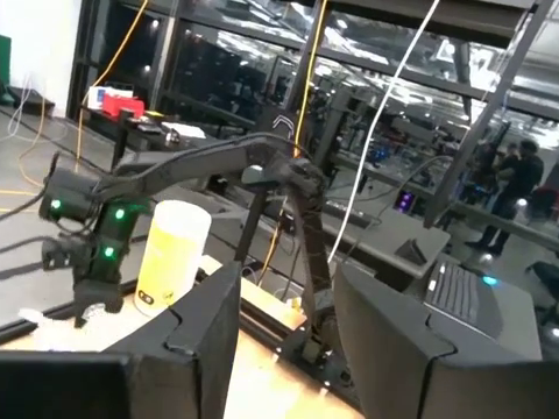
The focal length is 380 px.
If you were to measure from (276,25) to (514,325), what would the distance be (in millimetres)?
3253

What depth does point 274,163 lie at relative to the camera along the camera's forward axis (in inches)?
21.65

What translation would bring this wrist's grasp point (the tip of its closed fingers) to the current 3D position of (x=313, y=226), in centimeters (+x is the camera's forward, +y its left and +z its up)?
(49.4, -5.1, -0.7)

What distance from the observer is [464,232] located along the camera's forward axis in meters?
3.375

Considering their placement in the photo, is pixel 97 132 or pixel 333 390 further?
pixel 97 132

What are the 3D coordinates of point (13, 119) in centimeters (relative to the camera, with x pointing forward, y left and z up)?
(417.7, 312.2, 106.2)

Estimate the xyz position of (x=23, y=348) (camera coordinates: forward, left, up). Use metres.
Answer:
(0.549, 0.396, -0.216)

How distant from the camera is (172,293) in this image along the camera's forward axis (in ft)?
2.334

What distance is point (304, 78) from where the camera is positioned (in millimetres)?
3362

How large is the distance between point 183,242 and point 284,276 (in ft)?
7.437

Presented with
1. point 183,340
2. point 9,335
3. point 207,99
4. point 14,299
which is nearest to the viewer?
point 183,340

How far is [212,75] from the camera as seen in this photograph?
3.885 metres

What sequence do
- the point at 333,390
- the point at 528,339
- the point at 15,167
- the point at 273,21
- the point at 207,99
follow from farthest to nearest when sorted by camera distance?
the point at 207,99 > the point at 273,21 > the point at 15,167 > the point at 528,339 > the point at 333,390

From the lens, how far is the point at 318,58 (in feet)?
11.296

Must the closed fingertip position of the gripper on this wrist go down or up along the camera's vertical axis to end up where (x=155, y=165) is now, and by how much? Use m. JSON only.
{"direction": "up", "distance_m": 0.081}

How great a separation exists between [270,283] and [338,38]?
2201 millimetres

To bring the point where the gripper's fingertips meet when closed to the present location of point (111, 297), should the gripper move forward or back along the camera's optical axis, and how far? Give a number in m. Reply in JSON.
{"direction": "forward", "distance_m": 0.379}

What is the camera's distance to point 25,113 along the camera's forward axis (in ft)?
14.595

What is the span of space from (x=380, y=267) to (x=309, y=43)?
9.129ft

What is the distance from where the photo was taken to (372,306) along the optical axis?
0.078 meters

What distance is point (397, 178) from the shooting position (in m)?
3.357

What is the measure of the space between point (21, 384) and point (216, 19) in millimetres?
4271

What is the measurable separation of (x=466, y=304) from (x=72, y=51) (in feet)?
17.085

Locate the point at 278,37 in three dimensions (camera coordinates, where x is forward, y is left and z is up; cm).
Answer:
(352.7, 1.1, 160.1)

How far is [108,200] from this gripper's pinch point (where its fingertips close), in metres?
0.471

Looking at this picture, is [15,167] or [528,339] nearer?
[528,339]

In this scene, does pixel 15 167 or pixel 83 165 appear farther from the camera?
pixel 83 165
